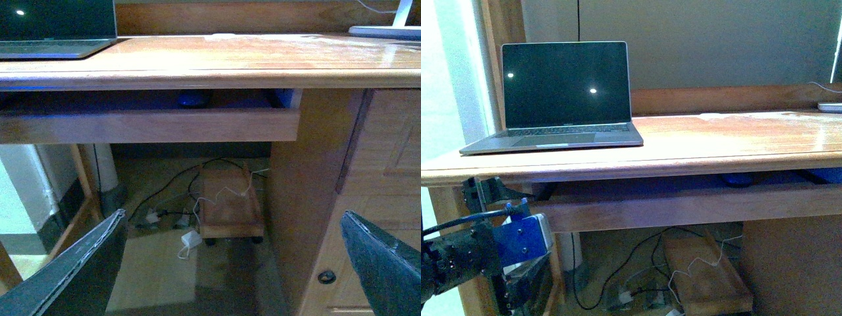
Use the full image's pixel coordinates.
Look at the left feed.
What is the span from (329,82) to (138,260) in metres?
0.913

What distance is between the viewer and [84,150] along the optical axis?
1.037 meters

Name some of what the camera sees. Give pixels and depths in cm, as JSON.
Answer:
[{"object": "low wood stand", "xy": [230, 204], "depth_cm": 109.1}]

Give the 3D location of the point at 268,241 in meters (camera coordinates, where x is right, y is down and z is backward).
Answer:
(0.230, 0.322, -1.049)

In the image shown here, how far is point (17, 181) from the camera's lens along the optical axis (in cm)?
84.6

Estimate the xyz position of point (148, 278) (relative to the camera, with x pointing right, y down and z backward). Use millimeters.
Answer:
(-223, 420, -931)

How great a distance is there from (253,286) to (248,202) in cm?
33.0

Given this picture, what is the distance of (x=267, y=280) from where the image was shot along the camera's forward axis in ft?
2.986

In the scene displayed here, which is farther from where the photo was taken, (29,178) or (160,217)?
(160,217)

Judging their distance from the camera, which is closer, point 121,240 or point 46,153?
point 121,240

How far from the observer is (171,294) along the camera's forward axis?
0.886 meters

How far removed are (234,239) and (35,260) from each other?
724 millimetres

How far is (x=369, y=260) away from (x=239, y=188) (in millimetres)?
1093

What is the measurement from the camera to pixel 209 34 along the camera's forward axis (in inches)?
28.05

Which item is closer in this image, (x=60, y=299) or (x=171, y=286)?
(x=60, y=299)

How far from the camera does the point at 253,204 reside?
109.2 cm

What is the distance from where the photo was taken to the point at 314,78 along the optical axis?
1.087 feet

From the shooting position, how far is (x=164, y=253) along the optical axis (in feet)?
3.324
